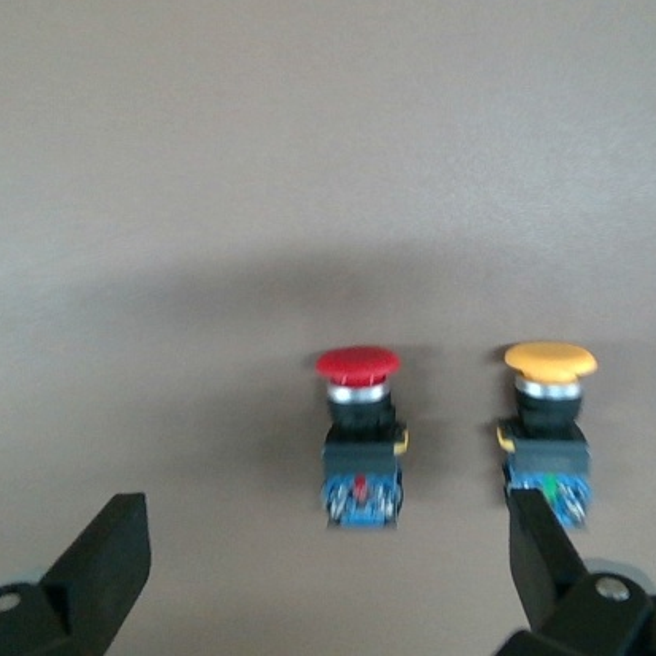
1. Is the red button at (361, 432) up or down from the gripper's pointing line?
Down.
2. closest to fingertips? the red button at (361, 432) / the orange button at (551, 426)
The red button.
